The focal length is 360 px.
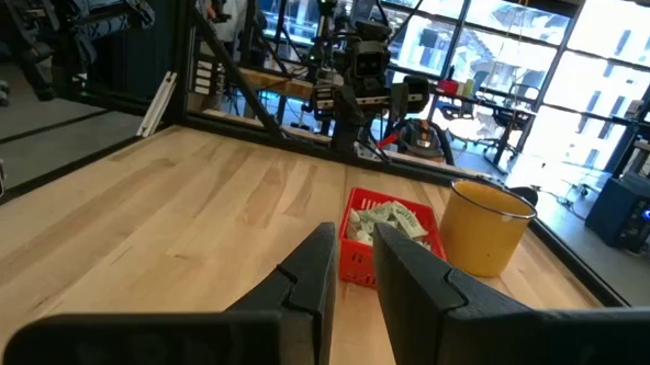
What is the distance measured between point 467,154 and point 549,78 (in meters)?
1.210

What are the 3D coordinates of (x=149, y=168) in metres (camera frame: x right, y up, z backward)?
(-0.262, 0.022, -0.536)

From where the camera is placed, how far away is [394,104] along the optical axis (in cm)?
55.9

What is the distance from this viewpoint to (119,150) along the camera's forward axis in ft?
1.872

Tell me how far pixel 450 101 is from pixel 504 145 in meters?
0.758

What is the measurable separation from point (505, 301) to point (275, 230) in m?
0.405

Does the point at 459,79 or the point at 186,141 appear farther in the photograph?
the point at 459,79

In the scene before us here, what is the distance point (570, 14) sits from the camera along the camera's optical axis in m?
3.655

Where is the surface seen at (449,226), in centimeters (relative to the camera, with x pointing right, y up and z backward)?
(16.3, -5.7, -46.6)

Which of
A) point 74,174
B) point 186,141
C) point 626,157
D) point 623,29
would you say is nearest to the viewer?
point 74,174

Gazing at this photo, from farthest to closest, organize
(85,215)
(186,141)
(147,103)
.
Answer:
1. (147,103)
2. (186,141)
3. (85,215)

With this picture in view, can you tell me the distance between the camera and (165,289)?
1.048 ft

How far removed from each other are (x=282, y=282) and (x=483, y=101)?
4.215 metres

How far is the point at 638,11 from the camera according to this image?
361.6cm

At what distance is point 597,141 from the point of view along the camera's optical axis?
3.883 metres

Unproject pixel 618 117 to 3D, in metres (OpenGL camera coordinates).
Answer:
(3.035, 0.669, -3.628)

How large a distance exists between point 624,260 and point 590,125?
1.842 meters

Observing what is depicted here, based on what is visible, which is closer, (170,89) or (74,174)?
(74,174)

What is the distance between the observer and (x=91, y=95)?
746mm

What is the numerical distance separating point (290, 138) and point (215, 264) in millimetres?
428

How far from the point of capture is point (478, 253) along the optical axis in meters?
0.442

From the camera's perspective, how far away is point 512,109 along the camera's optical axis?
381.2 cm

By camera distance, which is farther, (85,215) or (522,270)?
(522,270)
